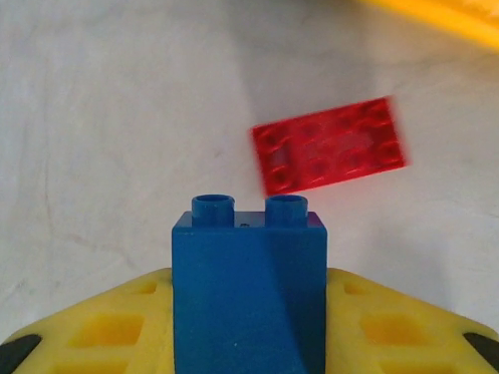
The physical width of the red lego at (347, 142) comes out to 3.0 centimetres.
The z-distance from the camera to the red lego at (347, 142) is 16.8 centimetres.
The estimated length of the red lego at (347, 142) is 6.0 centimetres.
